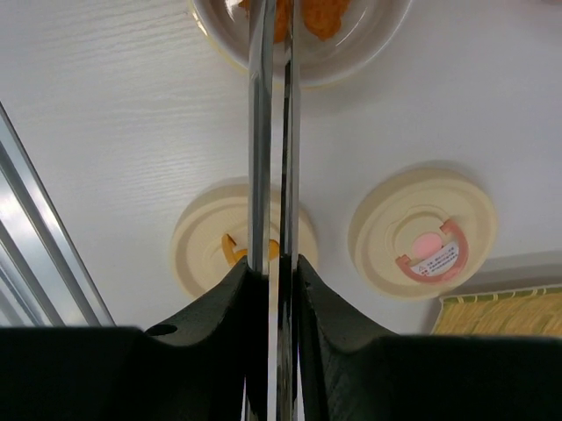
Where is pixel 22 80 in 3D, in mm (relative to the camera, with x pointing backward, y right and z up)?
(-212, -161, 83)

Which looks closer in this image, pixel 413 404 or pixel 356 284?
pixel 413 404

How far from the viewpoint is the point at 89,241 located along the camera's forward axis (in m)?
0.268

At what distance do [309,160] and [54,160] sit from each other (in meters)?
0.179

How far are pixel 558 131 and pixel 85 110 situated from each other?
1.105 feet

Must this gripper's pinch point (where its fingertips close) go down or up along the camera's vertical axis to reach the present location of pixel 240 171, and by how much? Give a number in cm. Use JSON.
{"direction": "up", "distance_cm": 5.1}

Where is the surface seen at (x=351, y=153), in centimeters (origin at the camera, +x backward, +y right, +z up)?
(-25.1, 5.2, 4.3)

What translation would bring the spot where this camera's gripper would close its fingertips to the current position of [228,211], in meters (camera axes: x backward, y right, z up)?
(-0.101, -0.034, 0.021)

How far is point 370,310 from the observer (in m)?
0.324

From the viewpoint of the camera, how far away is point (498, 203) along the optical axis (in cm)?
27.9

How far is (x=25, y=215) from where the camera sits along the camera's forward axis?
0.253 m

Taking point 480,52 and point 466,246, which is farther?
point 466,246

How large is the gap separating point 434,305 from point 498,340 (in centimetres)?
32.7

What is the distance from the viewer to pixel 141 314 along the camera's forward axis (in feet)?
1.007

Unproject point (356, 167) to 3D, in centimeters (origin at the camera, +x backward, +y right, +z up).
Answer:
(-25.6, 5.7, 3.4)

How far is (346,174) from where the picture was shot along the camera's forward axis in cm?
25.8

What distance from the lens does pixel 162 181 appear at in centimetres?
25.0

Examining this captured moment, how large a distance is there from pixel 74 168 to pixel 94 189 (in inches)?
0.74

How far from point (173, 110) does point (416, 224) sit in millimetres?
195

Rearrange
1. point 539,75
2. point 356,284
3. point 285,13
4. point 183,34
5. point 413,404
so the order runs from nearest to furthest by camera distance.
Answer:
point 413,404, point 285,13, point 183,34, point 539,75, point 356,284

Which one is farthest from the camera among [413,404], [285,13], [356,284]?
[356,284]

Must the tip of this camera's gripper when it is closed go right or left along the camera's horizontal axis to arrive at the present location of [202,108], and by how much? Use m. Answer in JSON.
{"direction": "left", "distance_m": 0.048}

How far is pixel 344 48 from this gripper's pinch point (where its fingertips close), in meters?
0.125

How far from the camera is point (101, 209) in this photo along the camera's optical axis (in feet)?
0.842

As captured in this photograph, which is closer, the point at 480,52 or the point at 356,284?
the point at 480,52

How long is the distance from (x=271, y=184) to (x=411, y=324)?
8.12 inches

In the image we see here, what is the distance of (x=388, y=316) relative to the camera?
12.96 inches
